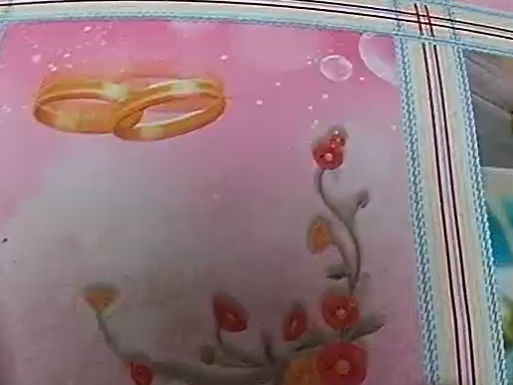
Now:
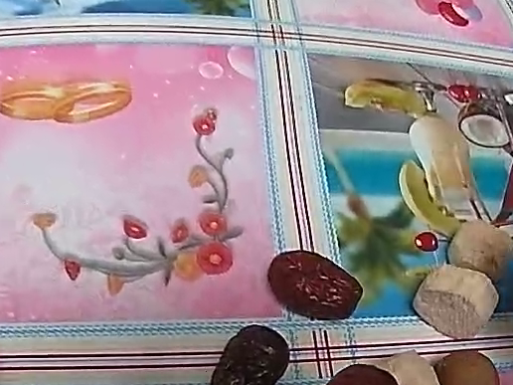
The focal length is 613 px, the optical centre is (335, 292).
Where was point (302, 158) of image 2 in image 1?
[460, 210]
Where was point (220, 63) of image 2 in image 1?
[348, 57]
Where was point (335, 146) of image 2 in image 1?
[501, 193]
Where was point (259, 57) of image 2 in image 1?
[401, 51]
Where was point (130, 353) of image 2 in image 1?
out of view
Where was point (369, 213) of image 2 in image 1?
out of view
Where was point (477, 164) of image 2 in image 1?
out of view
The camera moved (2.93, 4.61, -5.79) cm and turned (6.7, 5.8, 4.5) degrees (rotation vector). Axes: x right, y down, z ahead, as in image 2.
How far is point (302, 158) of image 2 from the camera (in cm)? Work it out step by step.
Same point in image 1: (460, 210)
Lens distortion: small
Without the rotation = (460, 210) rotated by (-6.7, -5.8, -4.5) degrees = (392, 276)
Parallax in y = 276 - 158 = 118 px
Pixels from centre = 276 - 292 = -16 px
Depth = (focal length * move down - pixels from centre * move ahead) / parallax = (613 * 4.61 - (-16) * (-5.79)) / 118 = (2825.93 - 92.64) / 118 = 2733.29 / 118 = 23.2 cm
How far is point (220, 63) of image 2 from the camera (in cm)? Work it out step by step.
Same point in image 1: (348, 57)
Lens distortion: too large to triangulate
Estimated depth ≈ 24.0 cm
